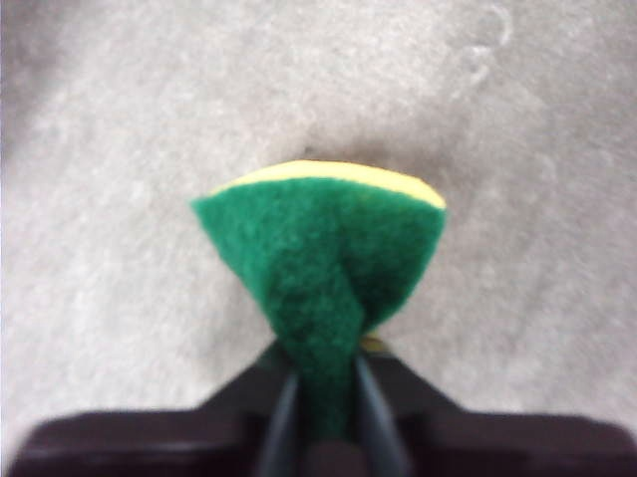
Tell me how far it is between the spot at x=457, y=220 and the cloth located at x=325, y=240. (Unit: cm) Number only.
5.0
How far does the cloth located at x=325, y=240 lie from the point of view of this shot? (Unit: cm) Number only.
10.6
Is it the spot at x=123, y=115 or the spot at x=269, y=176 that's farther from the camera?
spot at x=123, y=115
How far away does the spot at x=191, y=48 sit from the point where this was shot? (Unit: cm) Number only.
14.0
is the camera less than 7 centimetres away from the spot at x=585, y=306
no
